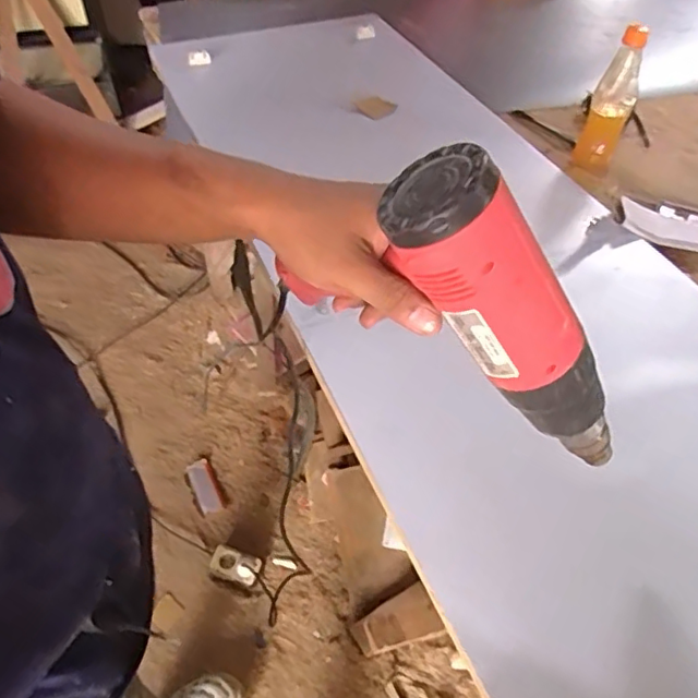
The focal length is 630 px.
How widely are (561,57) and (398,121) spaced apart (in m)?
0.52

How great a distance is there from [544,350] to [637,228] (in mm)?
544

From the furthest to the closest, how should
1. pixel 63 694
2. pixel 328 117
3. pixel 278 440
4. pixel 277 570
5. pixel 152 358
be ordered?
pixel 152 358, pixel 278 440, pixel 277 570, pixel 328 117, pixel 63 694

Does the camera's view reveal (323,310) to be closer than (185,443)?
Yes

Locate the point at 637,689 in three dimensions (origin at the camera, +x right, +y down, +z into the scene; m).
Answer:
(0.230, 0.271, 0.500)

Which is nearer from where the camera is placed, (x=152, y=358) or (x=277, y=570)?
(x=277, y=570)

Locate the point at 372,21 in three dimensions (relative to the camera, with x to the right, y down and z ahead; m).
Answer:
(0.048, -0.668, 1.279)

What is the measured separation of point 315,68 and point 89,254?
1275 millimetres

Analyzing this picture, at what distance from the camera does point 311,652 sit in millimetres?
1297

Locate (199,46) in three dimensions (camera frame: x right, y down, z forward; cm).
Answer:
(-28.7, -58.0, 120.3)

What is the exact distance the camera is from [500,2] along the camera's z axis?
4.952ft

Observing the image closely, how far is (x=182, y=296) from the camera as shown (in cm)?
200.4

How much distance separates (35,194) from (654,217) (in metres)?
0.76

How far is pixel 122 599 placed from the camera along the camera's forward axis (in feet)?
1.76

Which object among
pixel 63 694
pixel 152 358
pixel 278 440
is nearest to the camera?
pixel 63 694

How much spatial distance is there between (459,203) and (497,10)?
1417mm

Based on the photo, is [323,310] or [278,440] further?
[278,440]

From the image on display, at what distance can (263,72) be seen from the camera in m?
1.16

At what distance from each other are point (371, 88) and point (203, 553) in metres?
1.05

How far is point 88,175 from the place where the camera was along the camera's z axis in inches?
15.95

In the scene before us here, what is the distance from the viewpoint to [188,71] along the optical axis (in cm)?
116.2

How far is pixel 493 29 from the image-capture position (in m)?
1.45

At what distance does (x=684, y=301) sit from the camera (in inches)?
28.91
